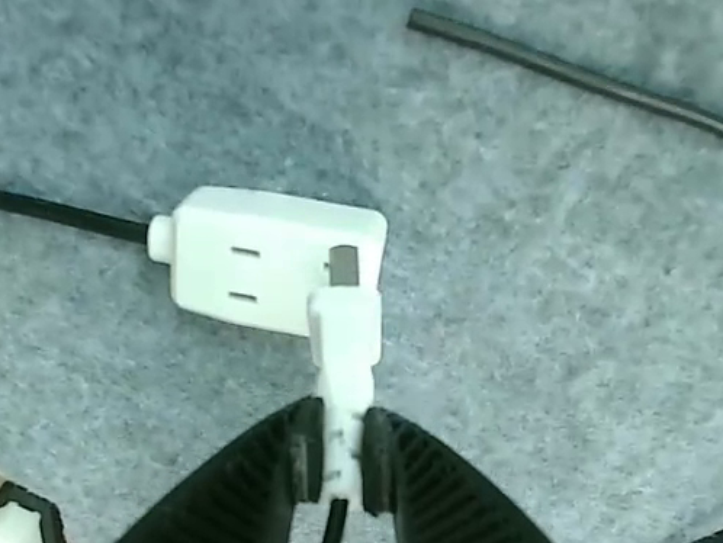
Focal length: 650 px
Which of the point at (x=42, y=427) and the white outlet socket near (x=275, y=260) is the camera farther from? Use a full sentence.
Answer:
Of the point at (x=42, y=427) and the white outlet socket near (x=275, y=260), the camera is farther from the point at (x=42, y=427).
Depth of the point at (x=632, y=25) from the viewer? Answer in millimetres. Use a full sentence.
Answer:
The camera sees the point at (x=632, y=25) at a depth of 143 mm.
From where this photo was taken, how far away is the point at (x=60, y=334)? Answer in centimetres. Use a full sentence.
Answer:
The z-distance from the camera to the point at (x=60, y=334) is 18.3 cm.
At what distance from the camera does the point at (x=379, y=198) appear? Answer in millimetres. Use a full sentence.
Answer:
The range from the camera to the point at (x=379, y=198) is 162 mm.
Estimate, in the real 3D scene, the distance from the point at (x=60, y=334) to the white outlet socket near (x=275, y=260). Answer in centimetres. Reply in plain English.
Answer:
Straight-line distance, the point at (x=60, y=334) to the white outlet socket near (x=275, y=260): 7.3 cm.
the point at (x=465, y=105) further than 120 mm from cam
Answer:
Yes
